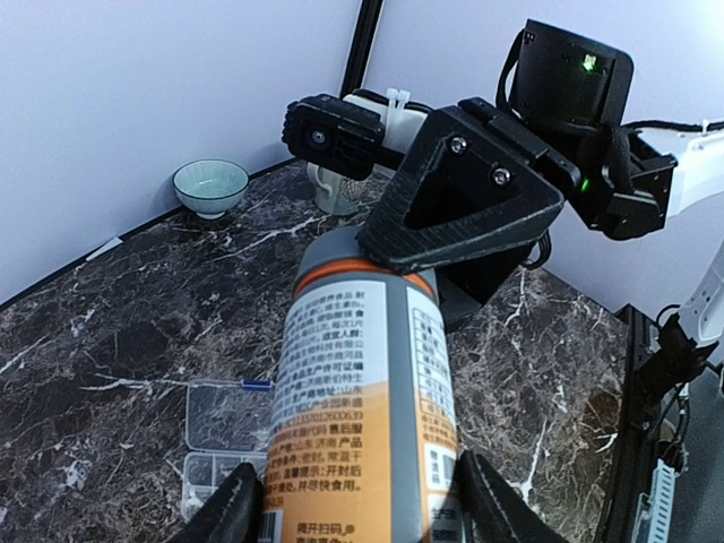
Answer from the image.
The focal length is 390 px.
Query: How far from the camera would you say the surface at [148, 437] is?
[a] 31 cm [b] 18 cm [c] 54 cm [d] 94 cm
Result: a
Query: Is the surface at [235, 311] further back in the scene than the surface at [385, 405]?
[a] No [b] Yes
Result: b
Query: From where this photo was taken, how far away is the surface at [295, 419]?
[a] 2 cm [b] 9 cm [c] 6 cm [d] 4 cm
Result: b
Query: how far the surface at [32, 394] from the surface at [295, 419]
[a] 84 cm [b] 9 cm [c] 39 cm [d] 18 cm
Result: c
